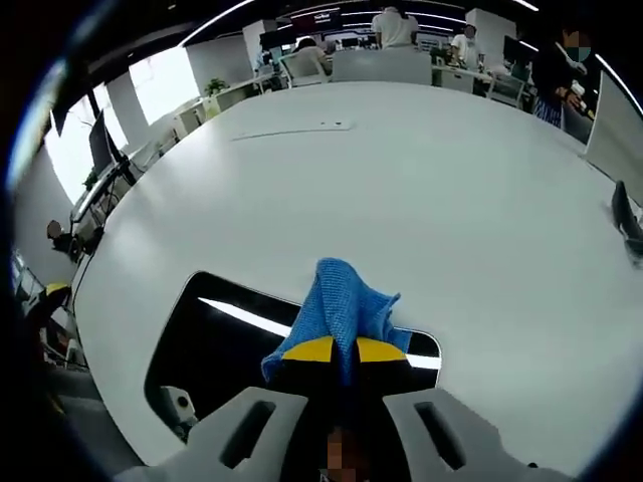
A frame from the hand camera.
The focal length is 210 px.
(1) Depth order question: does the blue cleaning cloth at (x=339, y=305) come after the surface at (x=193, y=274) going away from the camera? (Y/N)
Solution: N
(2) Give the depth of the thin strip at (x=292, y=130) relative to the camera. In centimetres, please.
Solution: 39.0 centimeters
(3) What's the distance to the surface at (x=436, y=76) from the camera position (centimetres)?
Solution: 167.7 centimeters
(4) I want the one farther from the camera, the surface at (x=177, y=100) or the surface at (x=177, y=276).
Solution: The surface at (x=177, y=100)
